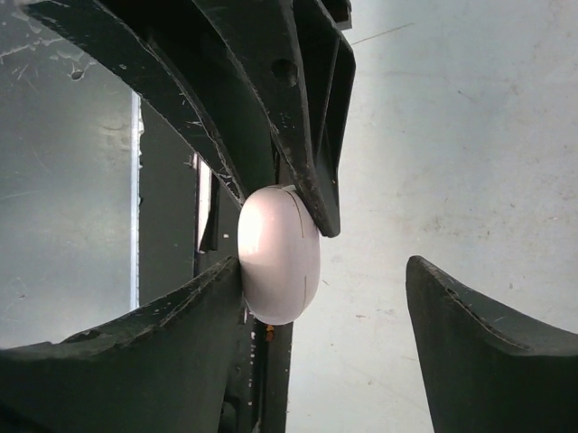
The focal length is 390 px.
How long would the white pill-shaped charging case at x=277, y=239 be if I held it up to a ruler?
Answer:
0.051 metres
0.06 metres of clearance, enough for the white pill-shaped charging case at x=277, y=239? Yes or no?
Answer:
Yes
